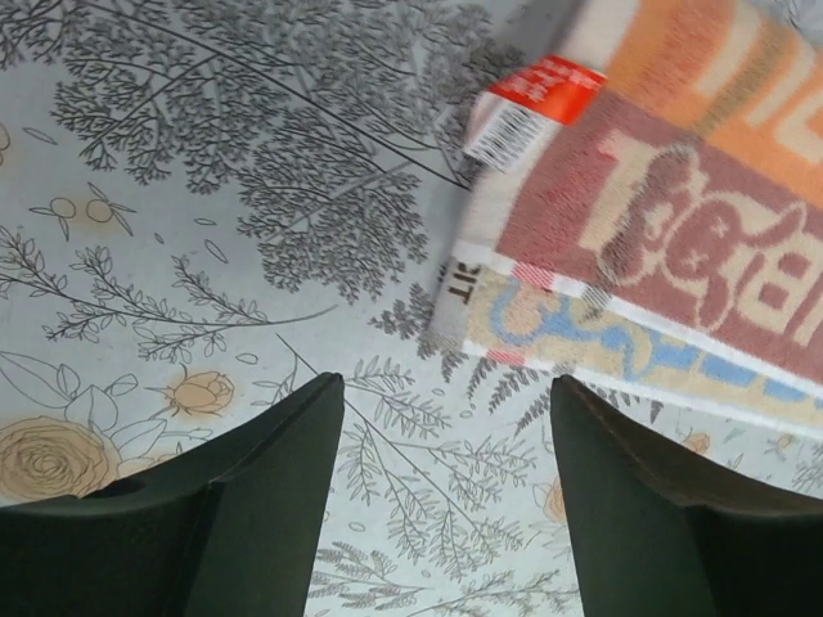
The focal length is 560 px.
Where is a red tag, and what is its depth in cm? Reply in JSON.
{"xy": [553, 89], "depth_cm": 15.1}
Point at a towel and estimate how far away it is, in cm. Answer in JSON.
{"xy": [750, 208], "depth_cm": 20.7}
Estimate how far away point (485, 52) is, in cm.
16.8
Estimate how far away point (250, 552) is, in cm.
8.3
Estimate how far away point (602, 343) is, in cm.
22.3
